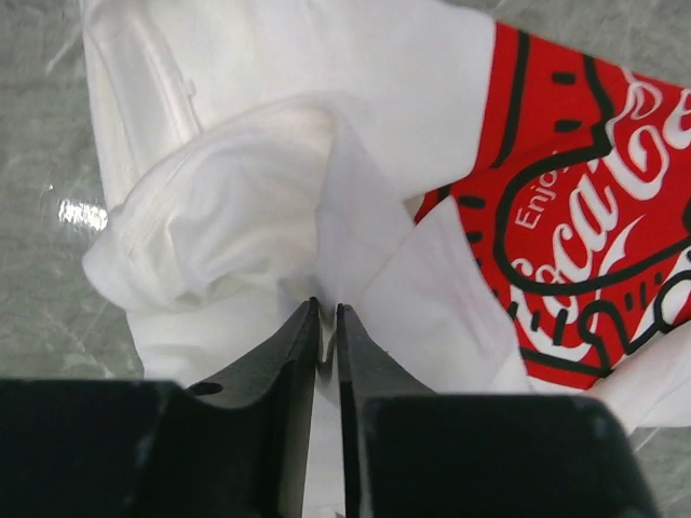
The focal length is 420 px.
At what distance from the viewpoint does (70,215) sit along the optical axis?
0.185 meters

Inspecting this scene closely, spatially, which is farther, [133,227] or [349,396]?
[133,227]

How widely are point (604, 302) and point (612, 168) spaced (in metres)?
0.078

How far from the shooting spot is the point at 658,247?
24.9 cm

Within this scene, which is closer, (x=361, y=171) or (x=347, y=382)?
(x=347, y=382)

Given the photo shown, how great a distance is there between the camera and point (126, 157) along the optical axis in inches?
7.14

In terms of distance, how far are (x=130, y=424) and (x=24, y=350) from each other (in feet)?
0.707

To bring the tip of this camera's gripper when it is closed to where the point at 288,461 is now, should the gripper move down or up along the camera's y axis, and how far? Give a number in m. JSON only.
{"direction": "down", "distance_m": 0.025}

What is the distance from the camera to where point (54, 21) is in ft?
0.538

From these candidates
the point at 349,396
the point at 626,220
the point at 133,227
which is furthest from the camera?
the point at 626,220

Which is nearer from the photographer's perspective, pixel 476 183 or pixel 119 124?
pixel 119 124

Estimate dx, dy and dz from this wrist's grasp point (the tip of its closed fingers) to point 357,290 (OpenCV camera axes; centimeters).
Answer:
(1.2, -0.5, 3.8)

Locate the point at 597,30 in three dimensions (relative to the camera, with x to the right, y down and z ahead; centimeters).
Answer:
(12.7, -11.5, 20.9)

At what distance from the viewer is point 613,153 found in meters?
0.225

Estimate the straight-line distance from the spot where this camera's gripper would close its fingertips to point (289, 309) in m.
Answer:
0.051

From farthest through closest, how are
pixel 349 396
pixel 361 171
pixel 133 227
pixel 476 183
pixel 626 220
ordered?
pixel 626 220, pixel 476 183, pixel 361 171, pixel 133 227, pixel 349 396

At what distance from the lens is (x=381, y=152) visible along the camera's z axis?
0.189 metres

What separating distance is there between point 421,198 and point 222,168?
0.306 ft

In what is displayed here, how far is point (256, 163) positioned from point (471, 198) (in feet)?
0.363

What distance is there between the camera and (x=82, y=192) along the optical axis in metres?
0.184

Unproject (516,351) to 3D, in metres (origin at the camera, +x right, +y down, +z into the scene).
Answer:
(0.093, 0.048, 0.226)

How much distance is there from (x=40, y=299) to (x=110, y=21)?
12.5 centimetres

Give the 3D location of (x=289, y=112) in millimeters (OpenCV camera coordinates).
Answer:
(-23, -65, 183)

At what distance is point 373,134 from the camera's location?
0.615 ft

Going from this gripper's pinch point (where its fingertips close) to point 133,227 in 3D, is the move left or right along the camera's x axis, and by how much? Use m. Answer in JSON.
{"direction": "left", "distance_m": 0.077}

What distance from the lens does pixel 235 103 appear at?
7.29 inches
